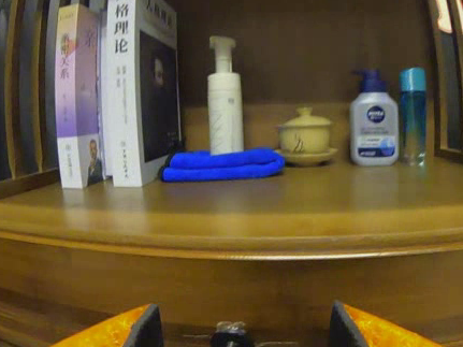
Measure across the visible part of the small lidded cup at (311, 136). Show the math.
Actual span: about 7.1 cm
Opposite edges: (278, 136), (333, 136)
Apparent span = 333 - 278 = 55 px
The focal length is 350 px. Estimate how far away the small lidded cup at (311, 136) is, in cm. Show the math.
Depth = focal length * actual span / apparent span = 350 * 7.1 / 55 = 45.2 cm
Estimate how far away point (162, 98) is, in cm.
43.6
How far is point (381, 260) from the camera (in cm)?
18.0
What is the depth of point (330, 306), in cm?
18.7
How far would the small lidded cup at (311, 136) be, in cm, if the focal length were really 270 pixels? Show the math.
Depth = focal length * actual span / apparent span = 270 * 7.1 / 55 = 34.9 cm
